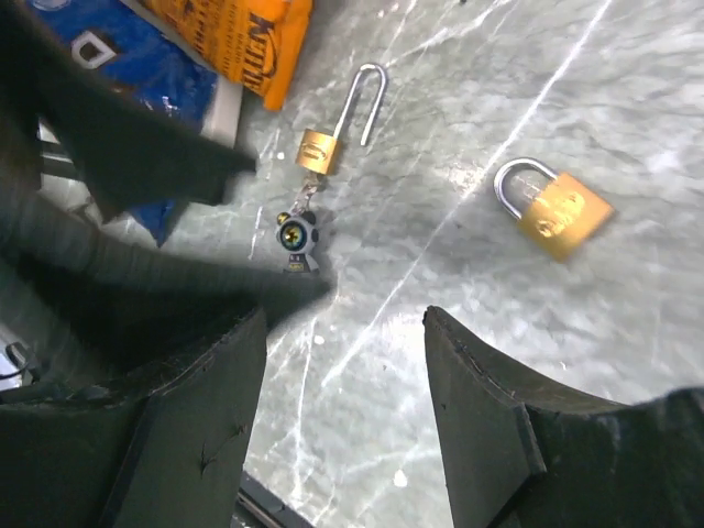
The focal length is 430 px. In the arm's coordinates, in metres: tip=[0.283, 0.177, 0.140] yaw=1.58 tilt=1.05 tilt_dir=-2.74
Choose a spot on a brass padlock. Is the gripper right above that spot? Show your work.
Brass padlock: at (565, 213)
Going straight down, the gripper lands at: (471, 302)
Error right in the image ≈ 0.054 m
Error up in the image ≈ 0.046 m
Image right, in the arm's axes = (cos(yaw), sin(yaw)) = (cos(1.58), sin(1.58)) = (-0.009, 1.000)
Image up, in the arm's axes = (-sin(yaw), cos(yaw)) = (-1.000, -0.009)
Move = error right · image right + error up · image up = 0.054 · (-0.009, 1.000) + 0.046 · (-1.000, -0.009) = (-0.046, 0.054) m
Target = tip + move = (0.283, 0.177) + (-0.046, 0.054) = (0.237, 0.231) m
Length of the move = √((-0.046)² + 0.054²) = 0.071 m
Lined up (within 0.02 m)? 0.071 ≥ 0.02, so no
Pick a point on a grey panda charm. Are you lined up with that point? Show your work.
Grey panda charm: at (297, 233)
Going straight down, the gripper lands at: (471, 302)
Error right in the image ≈ -0.114 m
Error up in the image ≈ 0.045 m
Image right, in the arm's axes = (cos(yaw), sin(yaw)) = (cos(1.58), sin(1.58)) = (-0.009, 1.000)
Image up, in the arm's axes = (-sin(yaw), cos(yaw)) = (-1.000, -0.009)
Move = error right · image right + error up · image up = -0.114 · (-0.009, 1.000) + 0.045 · (-1.000, -0.009) = (-0.044, -0.114) m
Target = tip + move = (0.283, 0.177) + (-0.044, -0.114) = (0.239, 0.063) m
Length of the move = √((-0.044)² + (-0.114)²) = 0.122 m
Lined up (within 0.02 m)? 0.122 ≥ 0.02, so no
